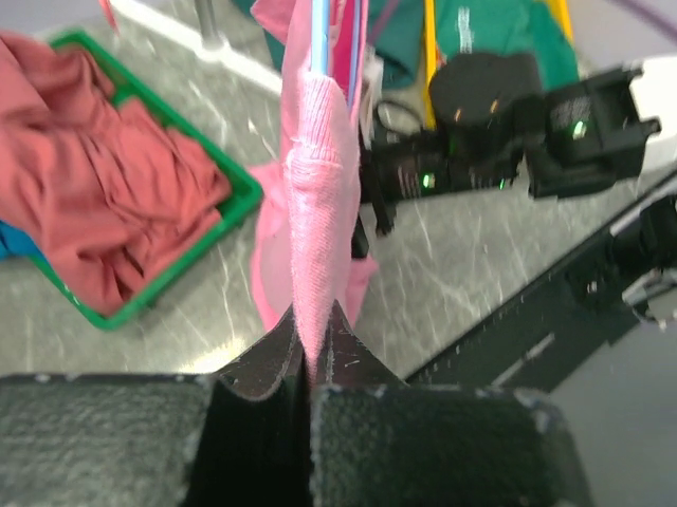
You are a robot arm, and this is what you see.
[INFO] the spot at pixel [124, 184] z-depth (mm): 490
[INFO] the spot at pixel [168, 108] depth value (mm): 539
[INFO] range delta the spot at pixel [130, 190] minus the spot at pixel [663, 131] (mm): 227
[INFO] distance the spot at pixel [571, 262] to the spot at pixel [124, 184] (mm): 608
